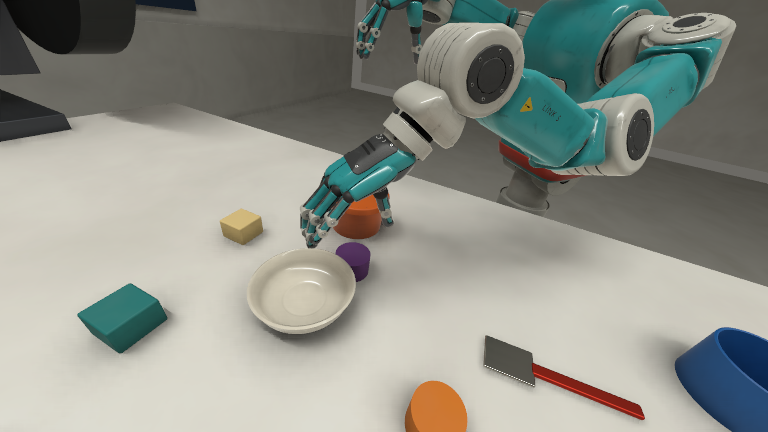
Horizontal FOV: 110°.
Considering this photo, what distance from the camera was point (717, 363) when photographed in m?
0.237

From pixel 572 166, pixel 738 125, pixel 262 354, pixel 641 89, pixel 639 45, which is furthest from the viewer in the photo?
pixel 738 125

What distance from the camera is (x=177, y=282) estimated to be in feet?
0.924

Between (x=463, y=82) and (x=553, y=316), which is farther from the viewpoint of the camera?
(x=553, y=316)

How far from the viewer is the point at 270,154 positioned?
56.0cm

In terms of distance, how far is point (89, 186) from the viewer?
0.395 m

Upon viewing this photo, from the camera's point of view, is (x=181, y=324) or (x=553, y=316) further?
(x=553, y=316)

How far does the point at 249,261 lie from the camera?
0.317 meters

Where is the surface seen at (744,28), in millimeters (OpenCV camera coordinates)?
(4733, -2462, 3594)

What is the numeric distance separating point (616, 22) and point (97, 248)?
2.396 ft

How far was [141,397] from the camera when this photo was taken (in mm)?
198

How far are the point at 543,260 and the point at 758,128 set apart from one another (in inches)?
253.50

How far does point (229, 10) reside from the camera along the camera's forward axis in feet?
8.862

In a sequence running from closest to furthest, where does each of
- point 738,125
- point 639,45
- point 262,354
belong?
point 262,354
point 639,45
point 738,125

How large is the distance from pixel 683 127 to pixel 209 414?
21.271ft

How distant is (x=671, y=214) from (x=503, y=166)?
1484 millimetres

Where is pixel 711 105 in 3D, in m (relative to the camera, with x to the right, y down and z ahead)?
(4.836, -1.632, 4.042)

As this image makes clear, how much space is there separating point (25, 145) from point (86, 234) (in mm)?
332

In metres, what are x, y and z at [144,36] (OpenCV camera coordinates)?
(-1.861, -1.395, 2.128)

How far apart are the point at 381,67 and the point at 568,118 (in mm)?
6255

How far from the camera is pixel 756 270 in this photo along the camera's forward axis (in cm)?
189.4

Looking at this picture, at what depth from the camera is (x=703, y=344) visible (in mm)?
256

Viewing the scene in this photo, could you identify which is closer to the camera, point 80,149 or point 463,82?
point 463,82
